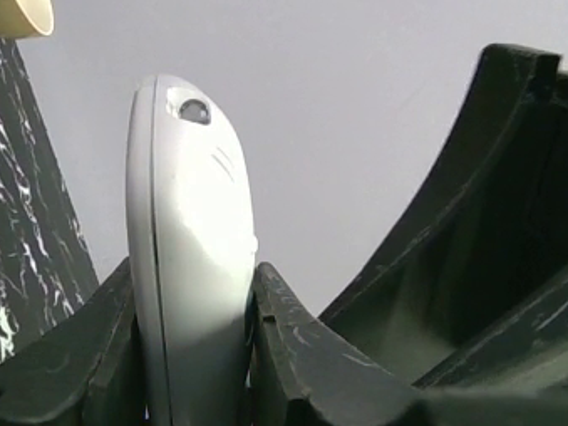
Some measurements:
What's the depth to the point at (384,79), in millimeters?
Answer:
777 mm
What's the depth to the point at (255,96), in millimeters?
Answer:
778 mm
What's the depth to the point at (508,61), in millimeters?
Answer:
189 mm
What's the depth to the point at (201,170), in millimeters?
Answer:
97 mm
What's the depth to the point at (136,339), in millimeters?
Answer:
104 mm
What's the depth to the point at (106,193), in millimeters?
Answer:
791 mm
